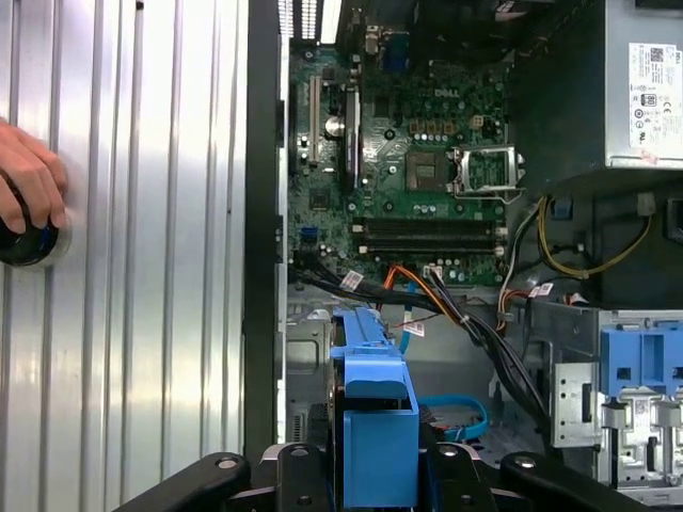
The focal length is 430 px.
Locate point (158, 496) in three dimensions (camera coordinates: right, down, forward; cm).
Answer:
(-4.0, 5.2, 9.2)

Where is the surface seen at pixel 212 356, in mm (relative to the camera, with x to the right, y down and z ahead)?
(-132, 100, 442)

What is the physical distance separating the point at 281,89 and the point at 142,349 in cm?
30.9

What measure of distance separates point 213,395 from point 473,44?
16.57 inches

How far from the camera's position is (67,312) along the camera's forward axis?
0.431 m

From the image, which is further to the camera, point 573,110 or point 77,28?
point 77,28

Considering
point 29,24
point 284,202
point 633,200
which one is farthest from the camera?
point 29,24

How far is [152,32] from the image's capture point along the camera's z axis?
44.0 centimetres

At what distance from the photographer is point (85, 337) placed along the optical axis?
0.432 meters

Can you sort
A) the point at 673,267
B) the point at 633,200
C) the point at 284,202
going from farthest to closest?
the point at 633,200 → the point at 673,267 → the point at 284,202

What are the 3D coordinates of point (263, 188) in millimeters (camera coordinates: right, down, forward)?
(-49, -47, 271)

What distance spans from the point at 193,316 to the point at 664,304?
437 millimetres

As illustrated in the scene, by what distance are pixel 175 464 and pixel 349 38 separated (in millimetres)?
468

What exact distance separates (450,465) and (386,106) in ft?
1.298

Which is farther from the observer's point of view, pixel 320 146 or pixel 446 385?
pixel 446 385

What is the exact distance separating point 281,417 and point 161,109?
1.121 ft

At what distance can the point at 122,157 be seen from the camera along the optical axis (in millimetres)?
437

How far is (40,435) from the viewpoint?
42.7cm

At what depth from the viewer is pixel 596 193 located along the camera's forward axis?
0.428 metres

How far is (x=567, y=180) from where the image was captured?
35.7cm

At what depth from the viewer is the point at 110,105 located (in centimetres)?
43.7

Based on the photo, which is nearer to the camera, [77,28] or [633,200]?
[633,200]

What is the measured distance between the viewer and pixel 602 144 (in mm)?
311
